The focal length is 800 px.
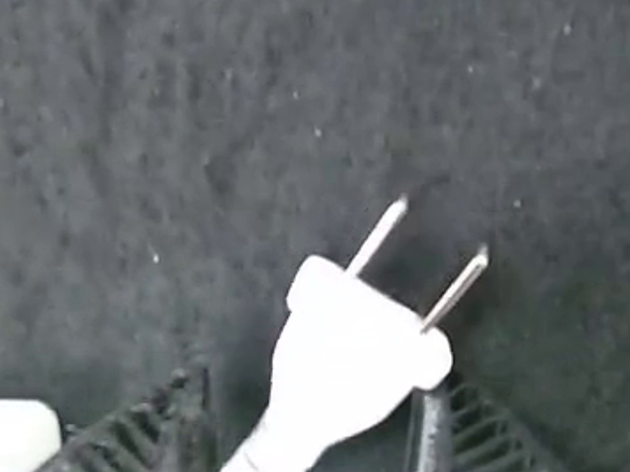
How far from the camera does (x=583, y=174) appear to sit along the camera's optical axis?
113mm

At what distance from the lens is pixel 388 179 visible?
116mm

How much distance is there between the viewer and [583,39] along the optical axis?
0.111 meters

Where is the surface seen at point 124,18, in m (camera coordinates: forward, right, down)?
(0.118, -0.028, -0.032)

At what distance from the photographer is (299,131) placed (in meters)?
0.117

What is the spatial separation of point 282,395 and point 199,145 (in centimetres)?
3.8

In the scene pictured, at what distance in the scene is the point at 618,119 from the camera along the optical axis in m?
0.112

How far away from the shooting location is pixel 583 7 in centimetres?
11.1

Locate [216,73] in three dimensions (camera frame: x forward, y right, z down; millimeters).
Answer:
(117, -14, -23)

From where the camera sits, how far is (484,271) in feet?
0.380

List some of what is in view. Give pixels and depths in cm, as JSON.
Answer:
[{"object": "two-prong plug", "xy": [340, 354], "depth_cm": 11.0}]

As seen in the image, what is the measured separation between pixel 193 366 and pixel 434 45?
0.193ft

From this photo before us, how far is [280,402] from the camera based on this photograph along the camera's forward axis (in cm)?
11.4

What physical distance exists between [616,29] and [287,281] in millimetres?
56

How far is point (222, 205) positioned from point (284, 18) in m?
0.028
